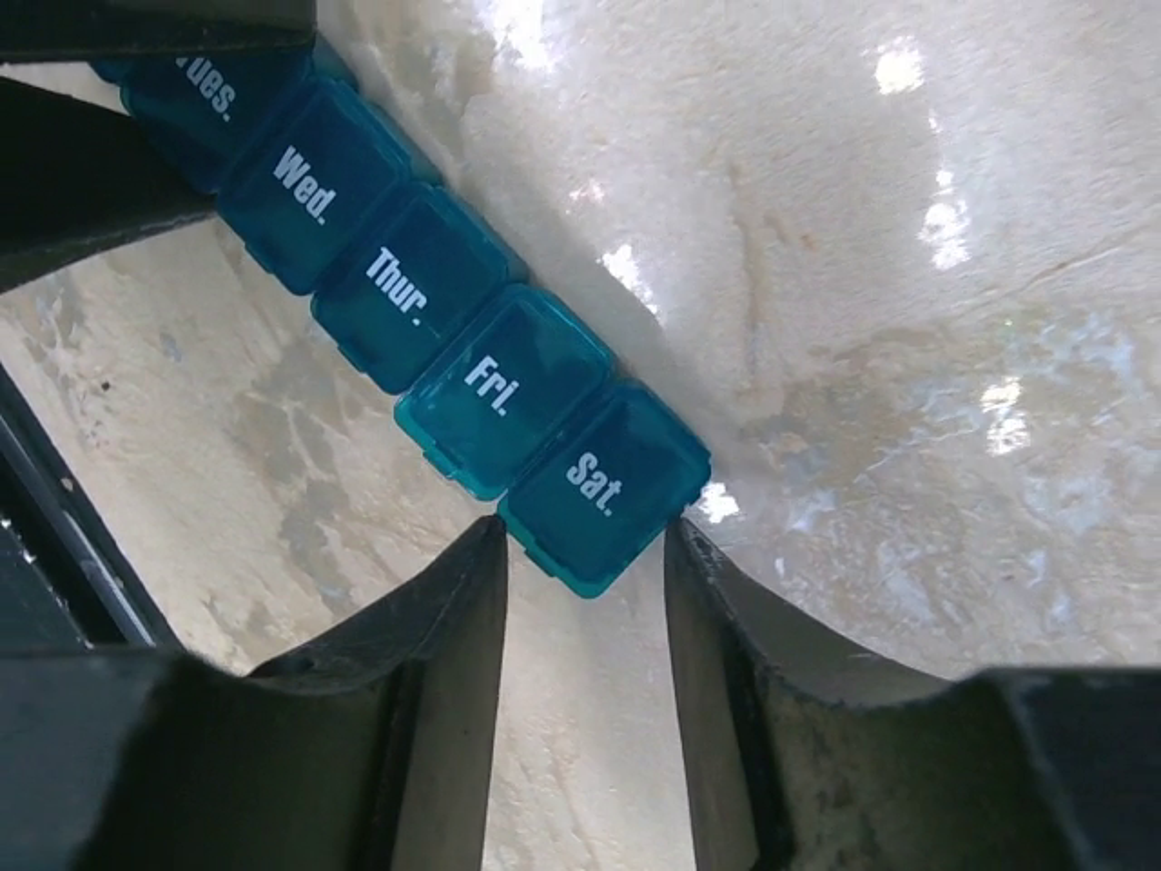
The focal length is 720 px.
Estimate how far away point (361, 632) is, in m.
0.086
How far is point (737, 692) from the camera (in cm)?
6.9
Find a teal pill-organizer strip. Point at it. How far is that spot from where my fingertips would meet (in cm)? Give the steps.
Where the fingertips would meet: at (588, 532), depth ~ 14.9 cm
Teal pill-organizer strip: at (517, 407), depth ~ 14.8 cm
Forward = object depth - fingertip depth = 14.8 - 14.9 = -0.1 cm
Right of the fingertips ~ -1.5 cm
Down from the fingertips ~ -2.6 cm
Total distance = sqrt(forward**2 + right**2 + down**2) = sqrt((-0.1)**2 + (-1.5)**2 + (-2.6)**2) = 3.0 cm
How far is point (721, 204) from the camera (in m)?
0.147
